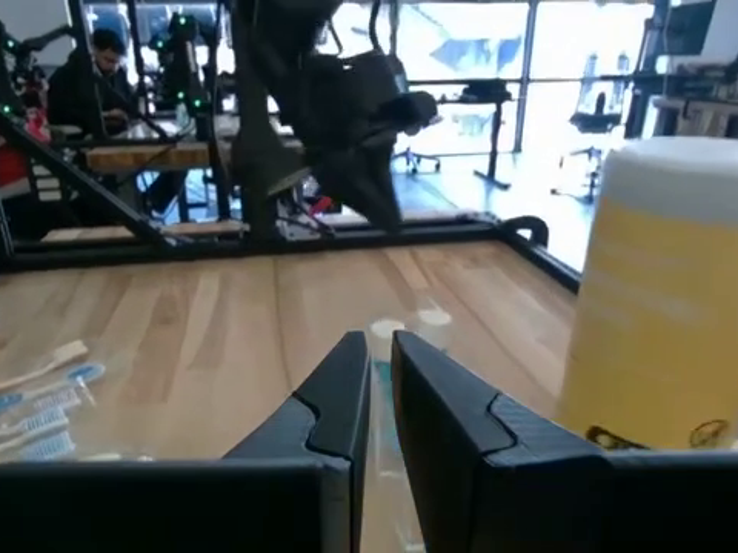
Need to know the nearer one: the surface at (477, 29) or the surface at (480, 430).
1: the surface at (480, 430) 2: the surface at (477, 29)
1
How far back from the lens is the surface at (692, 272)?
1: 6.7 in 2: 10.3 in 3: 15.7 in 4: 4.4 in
2
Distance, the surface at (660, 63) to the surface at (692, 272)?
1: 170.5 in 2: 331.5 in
1
